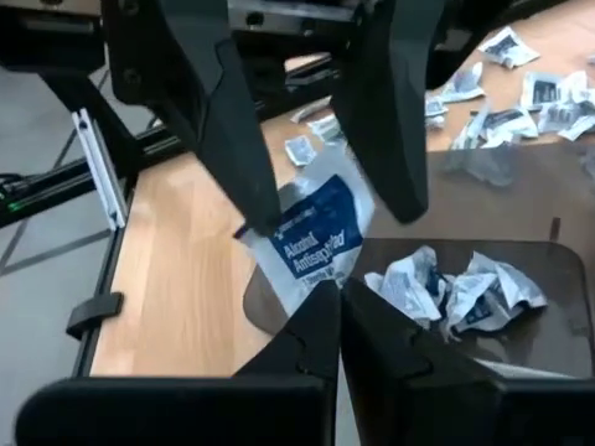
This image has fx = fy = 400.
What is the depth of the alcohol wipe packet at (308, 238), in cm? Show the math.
True size ≈ 3.8 cm
Edge pixels: (266, 277), (367, 186)
Size in pixels = √((367 − 266)² + (277 − 186)²) = 136 px
Distance from the camera = focal length × true size ÷ size in pixels = 400 × 3.8 ÷ 136 = 11.2 cm
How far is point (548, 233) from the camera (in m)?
0.282
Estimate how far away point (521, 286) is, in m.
0.247
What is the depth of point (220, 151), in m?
0.109
